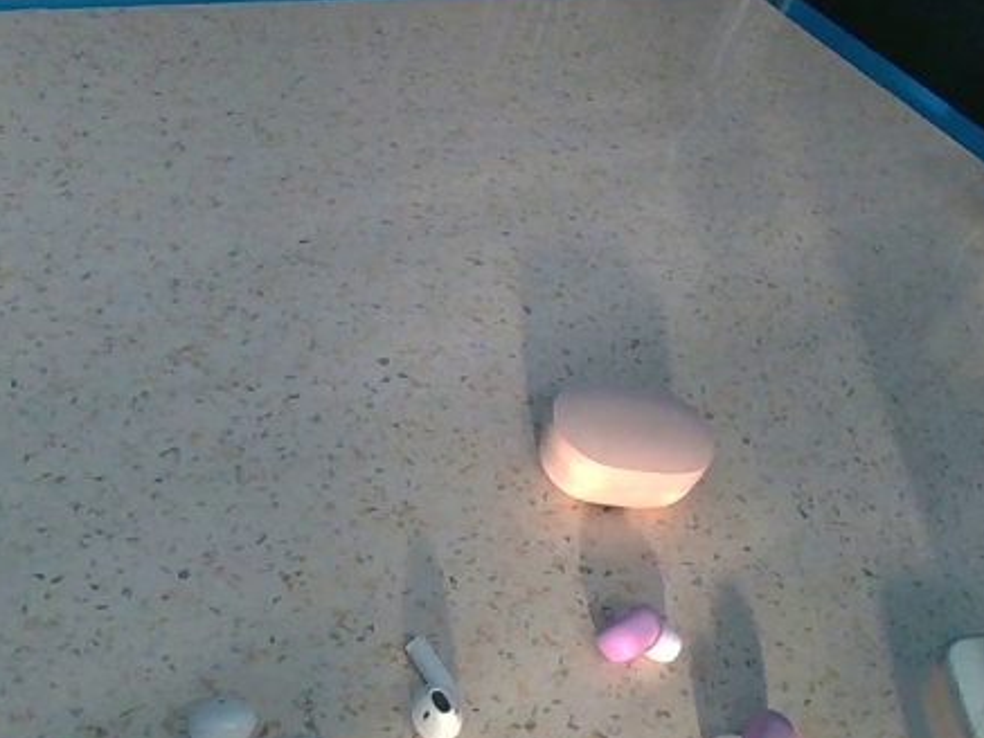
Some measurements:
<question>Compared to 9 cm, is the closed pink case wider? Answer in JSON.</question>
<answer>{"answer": false}</answer>
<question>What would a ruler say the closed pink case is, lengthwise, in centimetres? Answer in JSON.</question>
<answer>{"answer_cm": 6.0}</answer>
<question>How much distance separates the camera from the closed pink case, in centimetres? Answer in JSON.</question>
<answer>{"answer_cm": 29.0}</answer>
